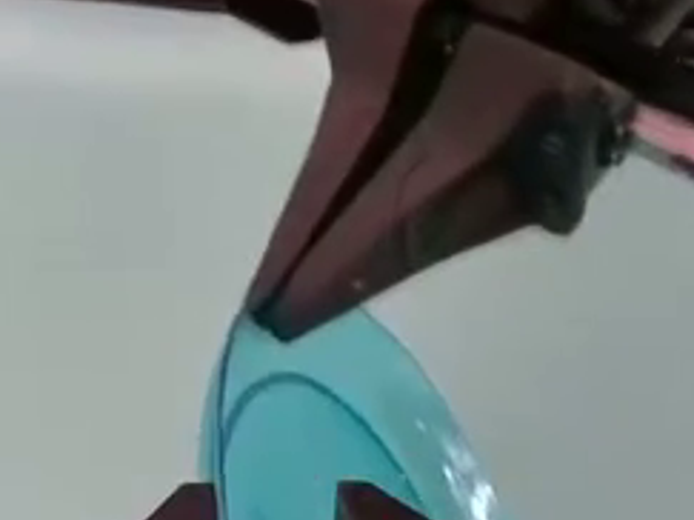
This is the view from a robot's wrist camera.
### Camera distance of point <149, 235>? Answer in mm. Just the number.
420

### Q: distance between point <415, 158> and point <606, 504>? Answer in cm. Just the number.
15.8

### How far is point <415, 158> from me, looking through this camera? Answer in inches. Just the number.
8.1

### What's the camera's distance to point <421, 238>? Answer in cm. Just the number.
20.6

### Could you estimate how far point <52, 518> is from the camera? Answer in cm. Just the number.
29.6

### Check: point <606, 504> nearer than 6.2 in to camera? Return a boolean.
false

